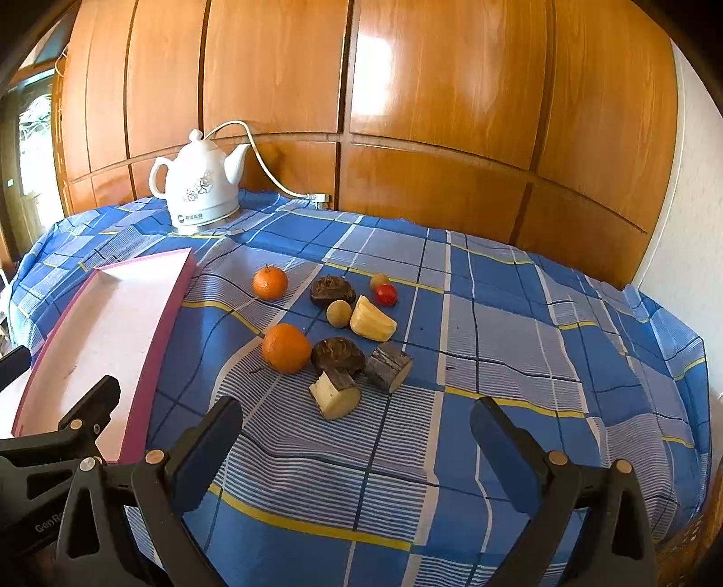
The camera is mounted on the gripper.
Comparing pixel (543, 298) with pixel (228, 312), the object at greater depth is pixel (543, 298).
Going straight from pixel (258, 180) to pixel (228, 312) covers 18.2 inches.
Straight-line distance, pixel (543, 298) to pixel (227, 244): 19.7 inches.
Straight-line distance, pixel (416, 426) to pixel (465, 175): 18.8 inches.
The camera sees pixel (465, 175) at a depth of 18.2 inches.
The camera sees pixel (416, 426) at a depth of 8.0 inches.
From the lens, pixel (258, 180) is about 22.8 inches away.
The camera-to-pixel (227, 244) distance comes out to 15.3 inches.
